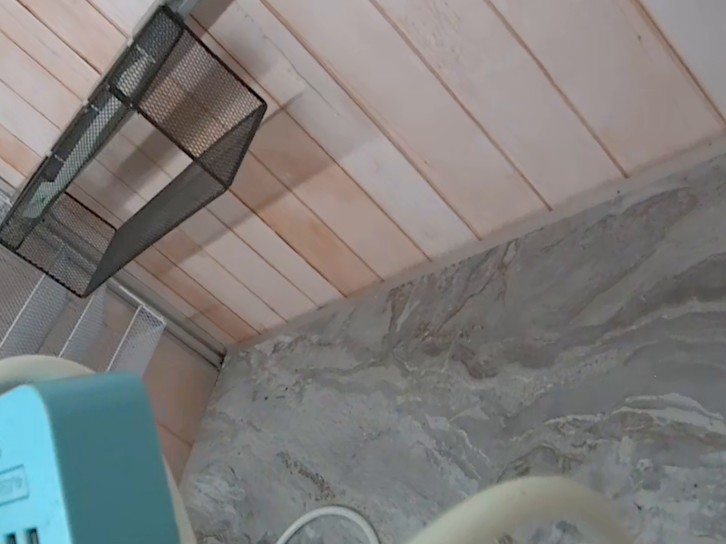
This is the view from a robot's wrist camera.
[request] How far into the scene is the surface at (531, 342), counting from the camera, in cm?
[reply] 56.8 cm
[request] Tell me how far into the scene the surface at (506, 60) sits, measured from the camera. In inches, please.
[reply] 22.8 in
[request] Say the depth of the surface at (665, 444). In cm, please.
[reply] 44.4 cm
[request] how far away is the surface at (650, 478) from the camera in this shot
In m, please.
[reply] 0.438 m
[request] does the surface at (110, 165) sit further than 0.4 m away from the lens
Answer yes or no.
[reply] yes
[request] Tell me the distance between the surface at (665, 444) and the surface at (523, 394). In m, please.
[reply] 0.114 m
